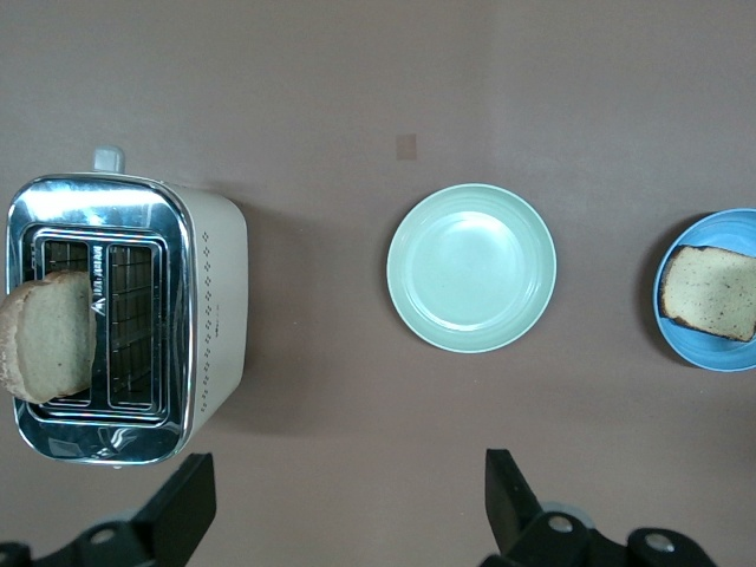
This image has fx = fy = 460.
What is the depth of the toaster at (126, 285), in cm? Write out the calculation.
Physical size: about 24.5 cm
Endpoints: (126, 175), (126, 463)
Size in pixels = 463 - 175 = 288 px
Distance from the camera = focal length * physical size / size in pixels = 460 * 24.5 / 288 = 39.1 cm
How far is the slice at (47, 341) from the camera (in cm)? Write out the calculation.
Physical size: about 9.9 cm
Endpoints: (47, 277), (47, 401)
Size in pixels = 401 - 277 = 124 px
Distance from the camera = focal length * physical size / size in pixels = 460 * 9.9 / 124 = 36.7 cm
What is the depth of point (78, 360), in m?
0.390
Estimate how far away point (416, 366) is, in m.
0.573
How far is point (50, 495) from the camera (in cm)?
58.7
